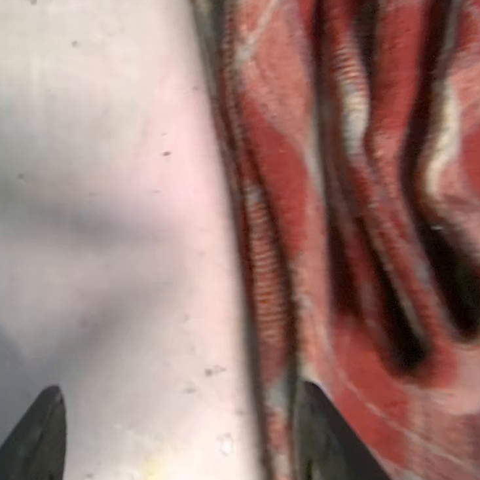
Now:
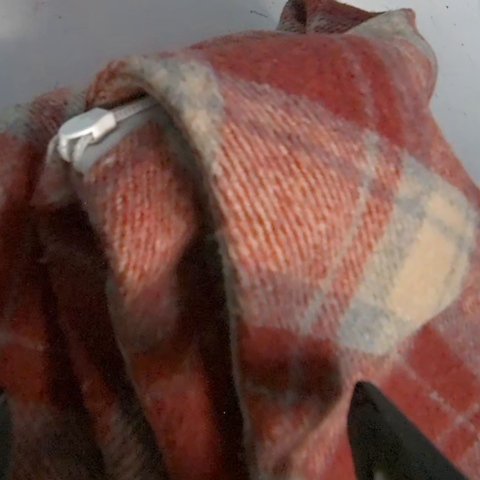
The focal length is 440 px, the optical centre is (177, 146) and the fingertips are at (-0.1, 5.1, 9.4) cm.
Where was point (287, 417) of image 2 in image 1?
out of view
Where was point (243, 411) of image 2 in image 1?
[450, 22]
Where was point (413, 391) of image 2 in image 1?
out of view
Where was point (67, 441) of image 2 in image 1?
[306, 50]
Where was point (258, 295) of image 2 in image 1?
out of view
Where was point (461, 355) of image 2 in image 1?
out of view
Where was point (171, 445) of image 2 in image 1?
[393, 46]
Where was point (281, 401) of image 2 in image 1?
out of view
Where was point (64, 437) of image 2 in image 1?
[305, 48]
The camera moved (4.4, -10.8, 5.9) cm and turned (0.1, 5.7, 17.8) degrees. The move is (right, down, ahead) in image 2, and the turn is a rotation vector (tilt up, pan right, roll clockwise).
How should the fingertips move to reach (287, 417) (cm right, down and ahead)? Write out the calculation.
Same point in image 1: out of view, so can't triangulate
Depth ≈ 8.7 cm
Right of the camera ≈ 2.2 cm
Down from the camera ≈ 5.0 cm
Offset = (right, down, depth) − fingertips = (2.2, 5.0, 8.7) − (-0.1, 5.1, 9.4) = (2.3, -0.1, -0.7) cm
Would closing now pinch that exact spot? maybe
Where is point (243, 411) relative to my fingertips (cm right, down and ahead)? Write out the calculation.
Same point in image 1: (450, 22)
Lens distortion: small
Without the rotation = (450, 22) rotated by (-0.1, -5.7, -17.8) degrees = (346, -38)
Shift in y = -38 − 411 = -449 px
Pixels from centre = -38 − 146 = -184 px
Depth = (focal length × move down − pixels from centre × move ahead) / shift = (440 × (-10.8) − (-184) × 5.9) / (-449) = (-4752 − (-1085.6)) / (-449) = -3666.4 / (-449) = 8.2 cm
Right of the camera ≈ 1.2 cm
Down from the camera ≈ 4.6 cm
Offset = (right, down, depth) − fingertips = (1.2, 4.6, 8.2) − (-0.1, 5.1, 9.4) = (1.3, -0.5, -1.2) cm
Would closing now pinch that exact spot? maybe
